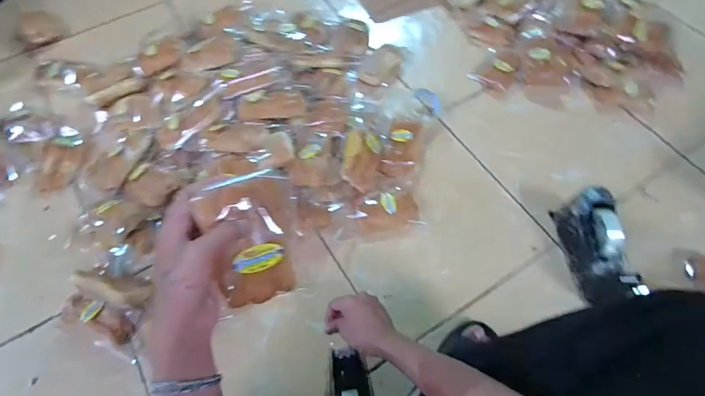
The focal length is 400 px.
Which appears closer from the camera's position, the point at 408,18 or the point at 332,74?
the point at 332,74

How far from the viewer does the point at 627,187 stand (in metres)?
0.85

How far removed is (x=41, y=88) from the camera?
104.2 centimetres

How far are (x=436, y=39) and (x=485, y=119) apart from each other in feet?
0.95

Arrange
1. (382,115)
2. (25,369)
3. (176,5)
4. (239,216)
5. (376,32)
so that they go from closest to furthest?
(239,216) < (25,369) < (382,115) < (376,32) < (176,5)

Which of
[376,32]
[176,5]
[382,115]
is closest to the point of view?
[382,115]

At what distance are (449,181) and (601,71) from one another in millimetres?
520

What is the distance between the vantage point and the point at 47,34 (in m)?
1.19

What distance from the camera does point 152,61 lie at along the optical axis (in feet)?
3.27

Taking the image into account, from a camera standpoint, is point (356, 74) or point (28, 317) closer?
point (28, 317)

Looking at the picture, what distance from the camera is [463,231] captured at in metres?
0.82

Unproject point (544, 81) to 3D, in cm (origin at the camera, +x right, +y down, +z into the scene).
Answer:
(50.2, -30.6, 105.1)

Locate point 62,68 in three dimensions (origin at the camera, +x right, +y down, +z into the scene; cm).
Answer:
(-82.1, -36.6, 113.4)

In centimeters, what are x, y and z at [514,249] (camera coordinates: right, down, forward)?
(33.0, 10.5, 81.6)

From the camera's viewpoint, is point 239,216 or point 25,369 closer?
point 239,216

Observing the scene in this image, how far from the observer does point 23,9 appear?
1.14 metres

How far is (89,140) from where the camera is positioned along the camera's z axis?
97.0 centimetres

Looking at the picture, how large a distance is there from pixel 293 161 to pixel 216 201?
45.3 cm

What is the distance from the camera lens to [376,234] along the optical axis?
2.724 ft

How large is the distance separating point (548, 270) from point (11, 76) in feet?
4.87

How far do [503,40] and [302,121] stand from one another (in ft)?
2.00

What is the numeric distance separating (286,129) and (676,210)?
2.749 feet

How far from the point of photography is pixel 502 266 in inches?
31.47
